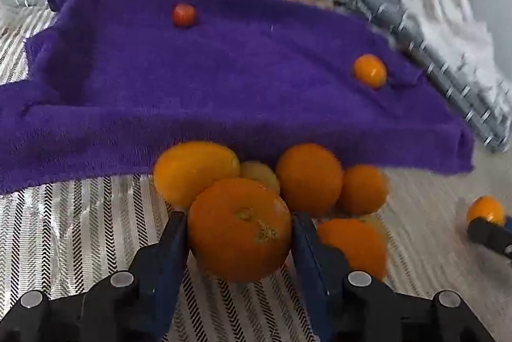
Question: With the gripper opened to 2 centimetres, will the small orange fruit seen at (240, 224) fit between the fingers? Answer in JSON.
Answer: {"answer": false}

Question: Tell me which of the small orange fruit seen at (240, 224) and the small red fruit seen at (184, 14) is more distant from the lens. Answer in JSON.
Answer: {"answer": "small red fruit"}

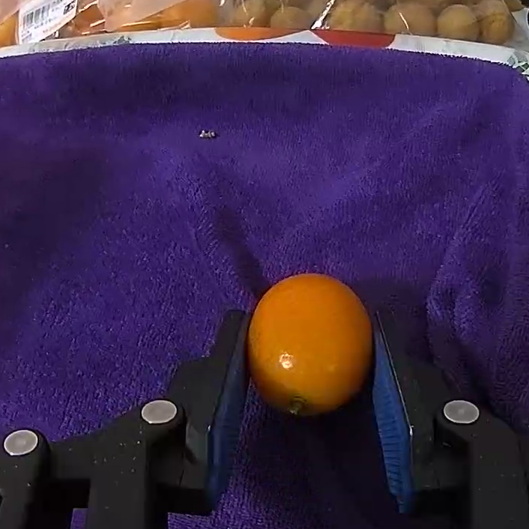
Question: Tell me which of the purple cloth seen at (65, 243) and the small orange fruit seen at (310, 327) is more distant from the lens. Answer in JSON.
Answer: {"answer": "purple cloth"}

